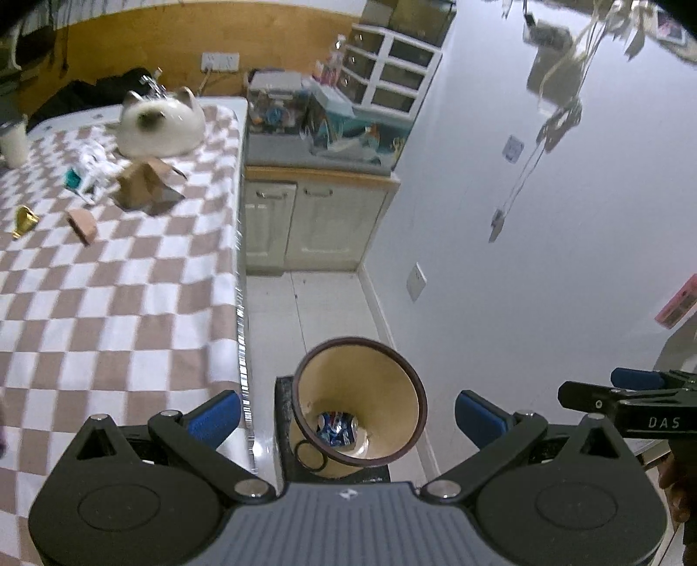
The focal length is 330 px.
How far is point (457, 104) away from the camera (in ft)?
2.509

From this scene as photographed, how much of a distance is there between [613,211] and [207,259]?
2.100 feet

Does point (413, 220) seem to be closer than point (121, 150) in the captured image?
No

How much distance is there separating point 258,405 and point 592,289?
978mm

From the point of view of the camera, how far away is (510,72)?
0.551 metres

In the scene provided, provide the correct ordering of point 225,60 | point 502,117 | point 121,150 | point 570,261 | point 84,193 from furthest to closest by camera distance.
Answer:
point 225,60 > point 502,117 > point 570,261 > point 121,150 > point 84,193

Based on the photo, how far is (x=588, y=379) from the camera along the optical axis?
48.2cm

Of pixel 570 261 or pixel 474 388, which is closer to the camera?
pixel 570 261

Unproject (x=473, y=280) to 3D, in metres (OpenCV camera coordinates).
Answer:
(0.327, -0.096, 0.798)

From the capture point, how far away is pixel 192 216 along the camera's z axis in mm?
370

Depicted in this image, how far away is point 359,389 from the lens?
0.728 meters

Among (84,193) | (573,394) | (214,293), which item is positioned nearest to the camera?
(573,394)

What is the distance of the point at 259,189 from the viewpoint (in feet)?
3.288

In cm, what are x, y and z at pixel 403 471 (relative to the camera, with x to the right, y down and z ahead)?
(18.4, 51.6, 99.5)

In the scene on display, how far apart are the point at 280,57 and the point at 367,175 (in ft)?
2.430

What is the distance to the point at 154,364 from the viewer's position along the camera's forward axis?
244mm

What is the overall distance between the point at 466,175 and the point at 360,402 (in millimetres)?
658

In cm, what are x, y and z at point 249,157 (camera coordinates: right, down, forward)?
(-32.0, -52.0, 93.0)

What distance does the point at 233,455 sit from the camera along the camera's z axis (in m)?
0.210

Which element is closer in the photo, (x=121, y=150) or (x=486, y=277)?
(x=121, y=150)

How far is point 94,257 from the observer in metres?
0.290

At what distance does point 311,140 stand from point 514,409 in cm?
105.1

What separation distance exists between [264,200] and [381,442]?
2.810 feet
